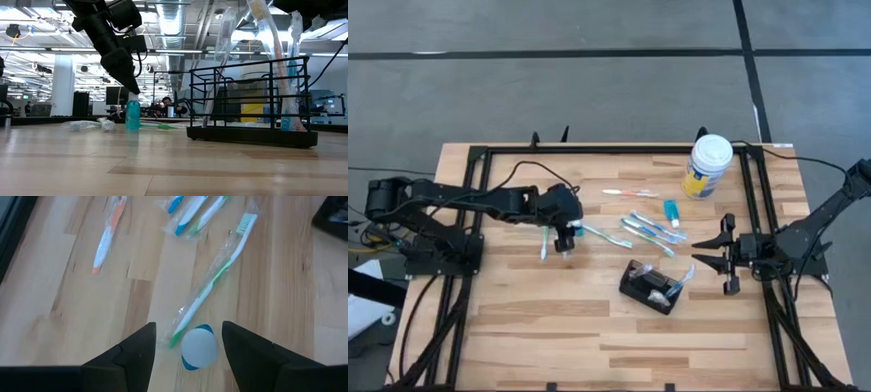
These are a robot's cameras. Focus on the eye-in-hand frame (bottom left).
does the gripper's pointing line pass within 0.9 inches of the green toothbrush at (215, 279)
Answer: No.
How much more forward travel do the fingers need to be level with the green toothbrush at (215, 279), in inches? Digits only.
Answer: 3.8
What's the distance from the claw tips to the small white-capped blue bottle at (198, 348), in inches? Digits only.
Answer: 0.6
